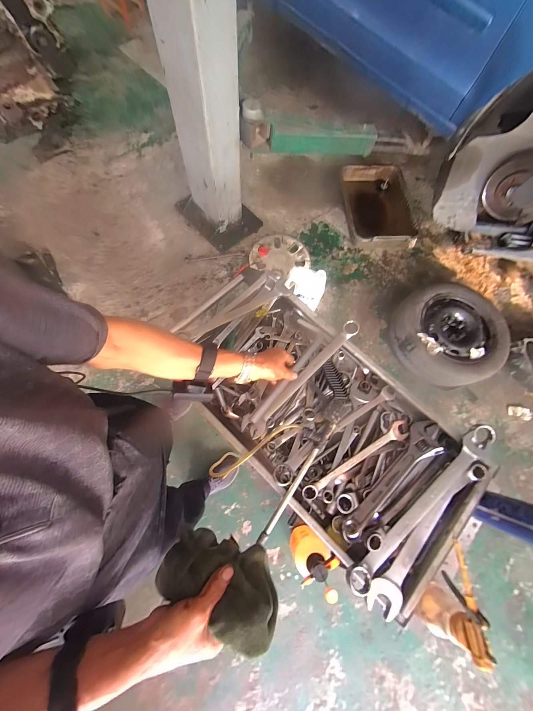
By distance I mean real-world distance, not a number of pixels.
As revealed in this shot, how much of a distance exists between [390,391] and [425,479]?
182 millimetres

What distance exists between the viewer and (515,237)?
4.895 feet

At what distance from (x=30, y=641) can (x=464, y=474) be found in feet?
2.23

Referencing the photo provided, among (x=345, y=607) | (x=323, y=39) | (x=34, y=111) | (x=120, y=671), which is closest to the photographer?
(x=120, y=671)

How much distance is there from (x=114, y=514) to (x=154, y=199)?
1.77 metres

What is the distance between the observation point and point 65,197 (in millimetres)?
1508

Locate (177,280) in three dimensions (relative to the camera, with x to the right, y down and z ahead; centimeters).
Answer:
(-50.0, -42.3, 141.8)

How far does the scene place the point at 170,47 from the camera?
0.93m

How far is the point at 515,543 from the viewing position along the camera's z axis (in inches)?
48.58

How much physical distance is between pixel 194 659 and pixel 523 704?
1464mm

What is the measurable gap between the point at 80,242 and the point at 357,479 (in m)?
1.82

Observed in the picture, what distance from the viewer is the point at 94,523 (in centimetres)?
26.6

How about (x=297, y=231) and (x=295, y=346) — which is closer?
(x=295, y=346)

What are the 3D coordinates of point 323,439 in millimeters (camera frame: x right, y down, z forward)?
(113, 168, 500)

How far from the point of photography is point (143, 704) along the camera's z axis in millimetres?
920

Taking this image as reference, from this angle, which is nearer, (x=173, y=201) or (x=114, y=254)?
(x=114, y=254)

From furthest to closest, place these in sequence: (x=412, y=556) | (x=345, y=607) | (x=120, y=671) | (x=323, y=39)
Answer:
(x=323, y=39) > (x=345, y=607) > (x=412, y=556) > (x=120, y=671)

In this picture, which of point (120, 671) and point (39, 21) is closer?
point (120, 671)

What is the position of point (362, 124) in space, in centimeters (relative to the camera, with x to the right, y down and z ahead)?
(51.2, -122.8, 133.7)

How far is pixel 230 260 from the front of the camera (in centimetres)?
156.1

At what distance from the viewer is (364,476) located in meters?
0.51

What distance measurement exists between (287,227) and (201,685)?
226.3cm

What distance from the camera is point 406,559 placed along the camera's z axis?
0.45 meters
